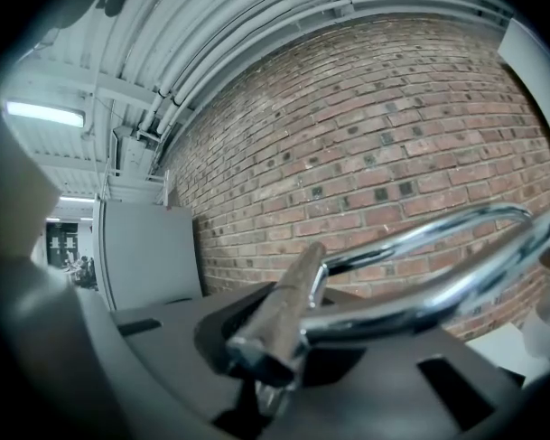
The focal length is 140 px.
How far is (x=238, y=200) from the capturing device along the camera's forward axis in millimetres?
657

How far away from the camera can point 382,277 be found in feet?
1.083

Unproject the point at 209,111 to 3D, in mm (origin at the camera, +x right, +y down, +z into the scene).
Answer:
(-583, -926, 928)

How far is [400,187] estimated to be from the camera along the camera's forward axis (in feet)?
0.998

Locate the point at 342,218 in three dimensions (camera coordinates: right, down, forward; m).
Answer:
(0.214, -0.005, 0.403)

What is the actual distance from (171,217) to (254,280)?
582 millimetres

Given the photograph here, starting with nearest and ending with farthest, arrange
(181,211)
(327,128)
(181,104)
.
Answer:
(327,128)
(181,211)
(181,104)

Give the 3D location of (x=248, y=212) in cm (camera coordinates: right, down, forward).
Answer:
(-12.0, -3.3, 61.8)

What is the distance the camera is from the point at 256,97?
62.6 centimetres

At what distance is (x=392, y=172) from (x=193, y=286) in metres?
1.079

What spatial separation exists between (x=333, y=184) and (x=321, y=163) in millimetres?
89

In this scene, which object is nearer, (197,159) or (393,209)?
(393,209)

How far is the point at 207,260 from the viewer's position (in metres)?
0.823

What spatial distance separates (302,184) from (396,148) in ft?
1.126

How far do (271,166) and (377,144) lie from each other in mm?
408

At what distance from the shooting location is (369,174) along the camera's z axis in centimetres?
35.4

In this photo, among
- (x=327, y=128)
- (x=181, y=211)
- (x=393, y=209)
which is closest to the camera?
(x=393, y=209)

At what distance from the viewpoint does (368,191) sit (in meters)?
0.358

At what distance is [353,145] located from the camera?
0.376 m

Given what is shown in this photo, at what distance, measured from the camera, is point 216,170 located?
77.9 centimetres

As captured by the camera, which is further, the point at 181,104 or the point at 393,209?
the point at 181,104

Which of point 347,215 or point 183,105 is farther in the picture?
point 183,105

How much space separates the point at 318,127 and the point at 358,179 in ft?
0.832
